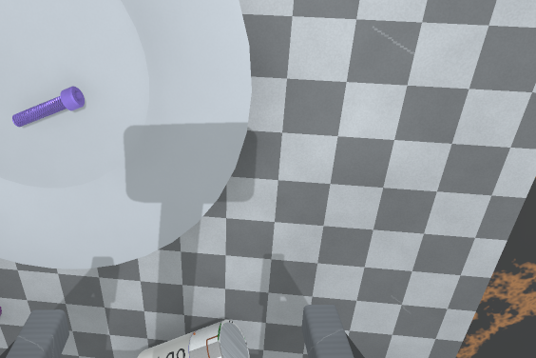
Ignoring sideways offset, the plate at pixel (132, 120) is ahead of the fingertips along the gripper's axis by 8.9 centimetres.
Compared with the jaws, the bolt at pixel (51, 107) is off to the left.
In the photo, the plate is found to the left of the gripper.
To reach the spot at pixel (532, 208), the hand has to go right.
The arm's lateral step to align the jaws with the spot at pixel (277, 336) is 4.3 centimetres to the right.
